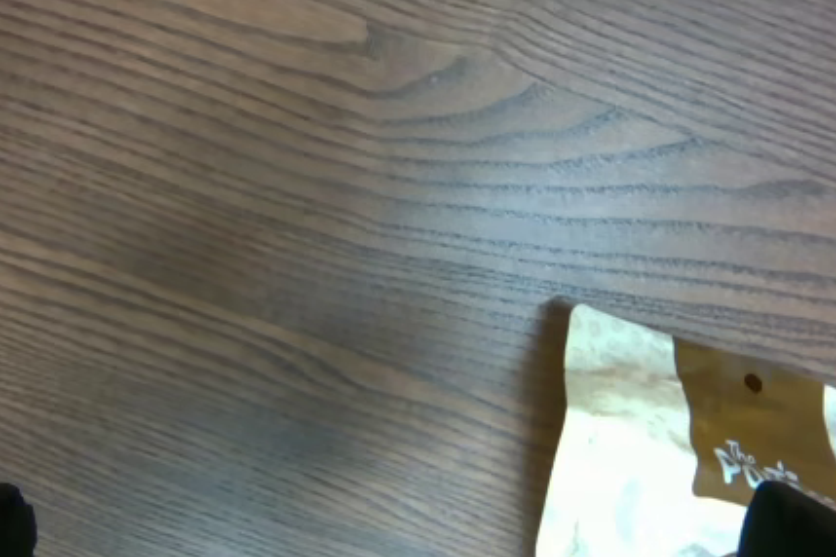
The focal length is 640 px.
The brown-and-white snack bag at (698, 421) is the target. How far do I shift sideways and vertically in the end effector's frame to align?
11.9 cm right and 6.8 cm down
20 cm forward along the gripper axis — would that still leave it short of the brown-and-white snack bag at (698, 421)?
no
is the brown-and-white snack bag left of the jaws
no
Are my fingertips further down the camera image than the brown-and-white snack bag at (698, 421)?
yes
